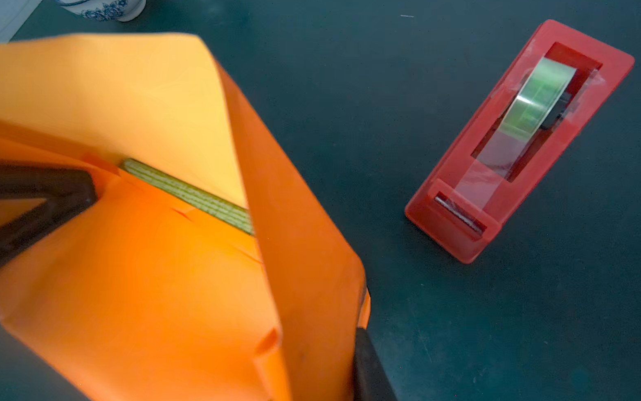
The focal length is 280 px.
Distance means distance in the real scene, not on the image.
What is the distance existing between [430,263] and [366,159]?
0.321 ft

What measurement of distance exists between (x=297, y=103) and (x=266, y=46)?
0.271 feet

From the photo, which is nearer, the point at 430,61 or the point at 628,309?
the point at 628,309

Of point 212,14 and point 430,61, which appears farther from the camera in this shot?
point 212,14

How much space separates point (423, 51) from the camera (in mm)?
261

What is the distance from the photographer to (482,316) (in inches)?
7.94

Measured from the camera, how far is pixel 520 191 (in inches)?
6.61

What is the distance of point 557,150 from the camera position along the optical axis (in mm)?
161

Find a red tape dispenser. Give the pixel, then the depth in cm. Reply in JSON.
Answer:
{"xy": [521, 136], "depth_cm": 16.5}

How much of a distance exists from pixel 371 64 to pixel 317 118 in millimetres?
76

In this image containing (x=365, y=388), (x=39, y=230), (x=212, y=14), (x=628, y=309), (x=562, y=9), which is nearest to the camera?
(x=365, y=388)

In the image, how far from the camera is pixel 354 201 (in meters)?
0.242

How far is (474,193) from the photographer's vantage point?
0.532 ft

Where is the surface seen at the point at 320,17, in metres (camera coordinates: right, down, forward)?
(0.001, -0.191, 0.299)

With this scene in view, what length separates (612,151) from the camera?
0.205 metres

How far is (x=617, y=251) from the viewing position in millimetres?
191

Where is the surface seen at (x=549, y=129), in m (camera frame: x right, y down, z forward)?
(0.143, -0.042, 0.164)

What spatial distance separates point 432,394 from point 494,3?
1.081 feet

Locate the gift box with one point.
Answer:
(190, 197)
